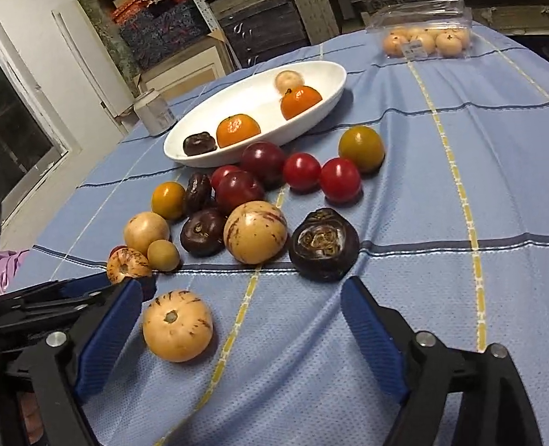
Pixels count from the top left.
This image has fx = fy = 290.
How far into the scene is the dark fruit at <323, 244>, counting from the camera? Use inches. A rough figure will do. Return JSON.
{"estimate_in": 7}
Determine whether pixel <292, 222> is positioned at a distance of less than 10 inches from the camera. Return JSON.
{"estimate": true}
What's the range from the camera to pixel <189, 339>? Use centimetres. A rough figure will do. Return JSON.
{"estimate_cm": 15}
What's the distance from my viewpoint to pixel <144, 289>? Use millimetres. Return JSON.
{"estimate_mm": 186}
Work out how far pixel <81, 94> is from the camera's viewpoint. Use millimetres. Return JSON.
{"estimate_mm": 1193}
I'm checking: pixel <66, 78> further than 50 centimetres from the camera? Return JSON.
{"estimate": true}
